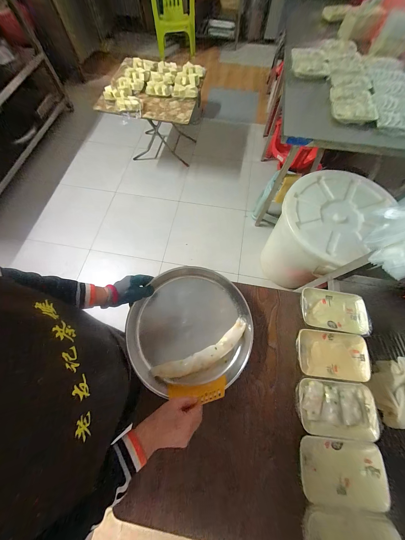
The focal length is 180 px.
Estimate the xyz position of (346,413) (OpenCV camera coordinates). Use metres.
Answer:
(0.347, 0.346, 0.431)

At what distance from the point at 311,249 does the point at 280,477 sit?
2.390 ft

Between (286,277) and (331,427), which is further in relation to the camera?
(286,277)

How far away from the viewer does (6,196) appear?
0.89m

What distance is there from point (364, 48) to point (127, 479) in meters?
2.00

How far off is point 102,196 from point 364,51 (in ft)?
6.72

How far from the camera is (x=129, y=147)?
1.51 m

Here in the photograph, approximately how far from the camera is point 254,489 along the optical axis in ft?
1.37

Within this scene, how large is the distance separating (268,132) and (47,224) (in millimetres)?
2132

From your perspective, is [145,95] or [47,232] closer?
[145,95]

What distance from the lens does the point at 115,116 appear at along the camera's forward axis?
4.419 ft

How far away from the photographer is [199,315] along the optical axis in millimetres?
548

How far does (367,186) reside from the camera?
869 mm

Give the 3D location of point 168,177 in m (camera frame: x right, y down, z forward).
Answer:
(-0.319, -0.853, 1.655)

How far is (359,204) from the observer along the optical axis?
860 mm

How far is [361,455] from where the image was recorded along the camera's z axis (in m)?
0.43

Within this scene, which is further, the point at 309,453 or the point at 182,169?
the point at 182,169

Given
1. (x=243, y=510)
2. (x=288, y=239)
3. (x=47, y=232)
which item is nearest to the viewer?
(x=243, y=510)

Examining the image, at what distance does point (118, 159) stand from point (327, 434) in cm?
207.5

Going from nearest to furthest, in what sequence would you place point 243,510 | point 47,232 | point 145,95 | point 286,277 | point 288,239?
point 243,510 → point 288,239 → point 286,277 → point 145,95 → point 47,232

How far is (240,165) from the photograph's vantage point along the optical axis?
175.5 cm

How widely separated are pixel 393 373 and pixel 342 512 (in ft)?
1.36

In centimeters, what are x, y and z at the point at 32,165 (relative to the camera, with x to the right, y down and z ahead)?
(-74.2, -45.5, 78.2)
